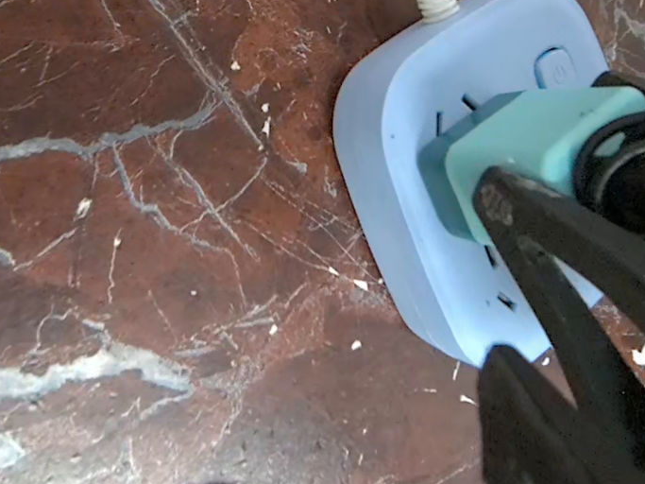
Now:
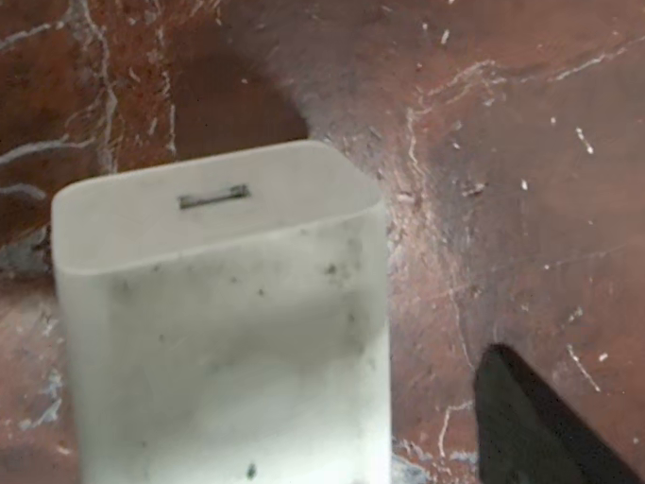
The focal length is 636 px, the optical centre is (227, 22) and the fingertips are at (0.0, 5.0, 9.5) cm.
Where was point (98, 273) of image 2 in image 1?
out of view
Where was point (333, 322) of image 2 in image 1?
out of view
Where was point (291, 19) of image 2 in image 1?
[261, 453]
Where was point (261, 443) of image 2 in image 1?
out of view
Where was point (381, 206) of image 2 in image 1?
out of view
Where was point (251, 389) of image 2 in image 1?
out of view
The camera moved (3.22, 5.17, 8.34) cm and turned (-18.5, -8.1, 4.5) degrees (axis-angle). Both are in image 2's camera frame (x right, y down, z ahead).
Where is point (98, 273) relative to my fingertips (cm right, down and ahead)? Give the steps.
Match in image 1: out of view, so can't triangulate
Estimated depth ≈ 9.2 cm
Right of the camera ≈ -1.9 cm
Down from the camera ≈ 3.4 cm
From the fingertips = (right, down, depth) - fingertips = (-1.9, 3.4, 9.2) - (0.0, 5.0, 9.5) = (-1.9, -1.6, -0.3) cm
Would closing now pinch that exact spot? maybe
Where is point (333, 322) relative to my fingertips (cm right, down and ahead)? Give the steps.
Match in image 1: out of view, so can't triangulate
Estimated depth ≈ 10.3 cm
Right of the camera ≈ 1.7 cm
Down from the camera ≈ 4.6 cm
From the fingertips = (right, down, depth) - fingertips = (1.7, 4.6, 10.3) - (0.0, 5.0, 9.5) = (1.7, -0.4, 0.8) cm
Would closing now pinch that exact spot? maybe
